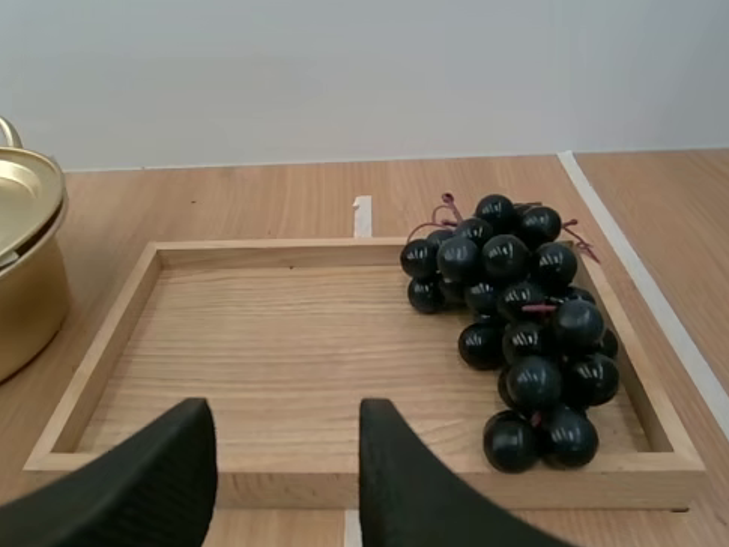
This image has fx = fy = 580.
What is the depth value of point x=212, y=206?
a) 37 inches
b) 17 inches
c) 80 inches
Answer: b
How far does the camera sit from the grapes at pixel x=514, y=311?
a) 10 inches
b) 7 inches
Answer: a
In this image, is point x=595, y=353 over 6 inches away from the camera?
a) No
b) Yes
Answer: b
ok so point x=20, y=322 and point x=92, y=80, which one is further away from the camera in this shot
a) point x=92, y=80
b) point x=20, y=322
Answer: a
Is point x=678, y=340 at less than 30 inches from the camera?
a) Yes
b) No
Answer: a
I need to know: is point x=281, y=248 over 6 inches from the camera?
a) No
b) Yes
Answer: b
What's the camera's distance to point x=188, y=287?
a) 13 inches
b) 3 inches
c) 7 inches
Answer: a
